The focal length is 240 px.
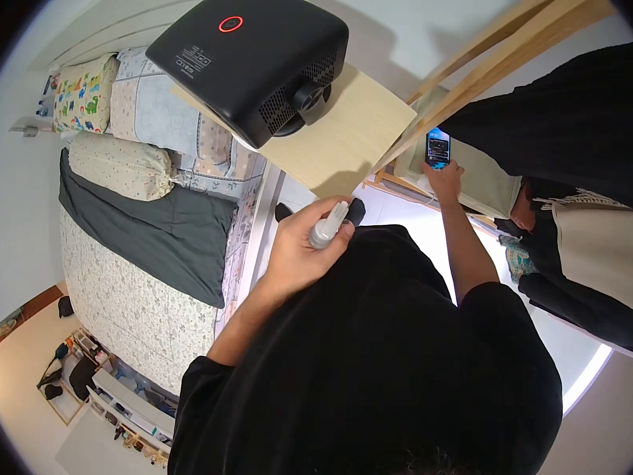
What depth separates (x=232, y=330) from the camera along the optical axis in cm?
33.6

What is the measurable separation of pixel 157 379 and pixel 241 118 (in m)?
1.688

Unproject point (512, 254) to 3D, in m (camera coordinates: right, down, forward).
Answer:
(0.814, 0.060, 0.765)

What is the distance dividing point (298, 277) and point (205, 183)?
711 mm

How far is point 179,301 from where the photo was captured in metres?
0.967

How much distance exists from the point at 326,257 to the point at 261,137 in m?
0.161

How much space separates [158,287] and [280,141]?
1.002m

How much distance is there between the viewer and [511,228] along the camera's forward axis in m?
0.684

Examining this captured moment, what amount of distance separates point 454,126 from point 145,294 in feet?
4.504

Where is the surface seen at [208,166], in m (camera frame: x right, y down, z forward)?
(-0.397, -0.265, 0.807)

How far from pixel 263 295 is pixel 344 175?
8.00 inches

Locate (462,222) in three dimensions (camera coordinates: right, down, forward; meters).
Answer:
(0.298, -0.033, 0.435)

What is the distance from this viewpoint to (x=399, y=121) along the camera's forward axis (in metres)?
0.316

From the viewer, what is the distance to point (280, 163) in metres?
0.348

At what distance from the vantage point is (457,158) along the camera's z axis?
26.97 inches

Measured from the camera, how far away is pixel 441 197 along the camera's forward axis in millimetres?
498

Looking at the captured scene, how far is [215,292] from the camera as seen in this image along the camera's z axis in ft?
3.025

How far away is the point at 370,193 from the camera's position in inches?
52.29
